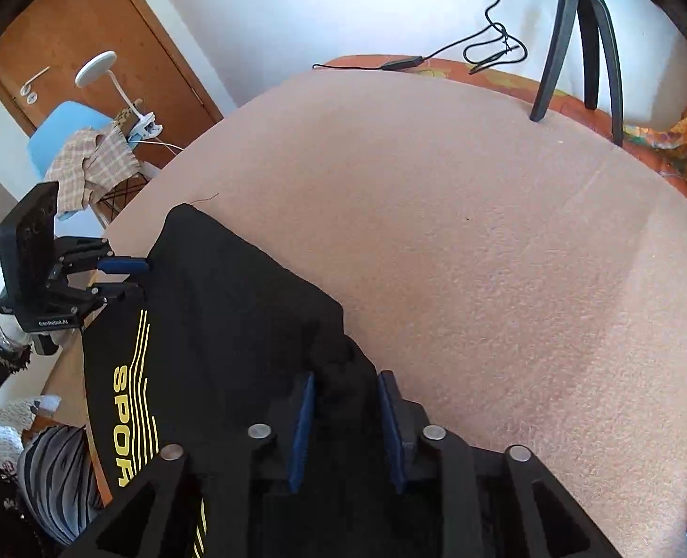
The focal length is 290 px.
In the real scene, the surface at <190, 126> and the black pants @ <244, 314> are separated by 165.0 cm, point to point.
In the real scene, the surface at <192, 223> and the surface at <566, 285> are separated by 27.8 cm, point to point.
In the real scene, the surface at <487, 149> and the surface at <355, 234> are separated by 12.8 cm, point to point.
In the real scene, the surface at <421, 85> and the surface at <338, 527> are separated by 39.8 cm, point to point.
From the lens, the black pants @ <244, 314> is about 15.7 cm away.
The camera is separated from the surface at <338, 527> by 8.4 cm.
